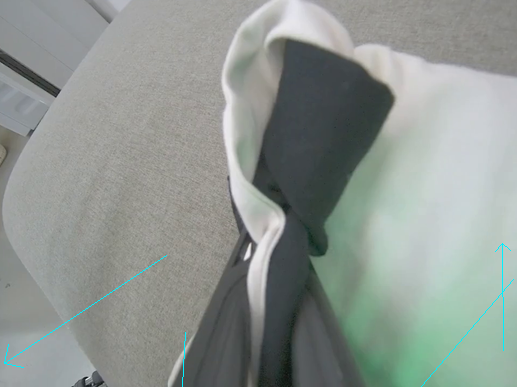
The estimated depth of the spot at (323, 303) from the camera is 6.7 centimeters.
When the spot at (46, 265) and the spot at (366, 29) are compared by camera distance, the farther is the spot at (46, 265).
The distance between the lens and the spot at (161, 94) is 26.7 centimeters.
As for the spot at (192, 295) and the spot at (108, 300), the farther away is the spot at (108, 300).
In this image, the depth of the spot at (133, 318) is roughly 18.9 centimeters.
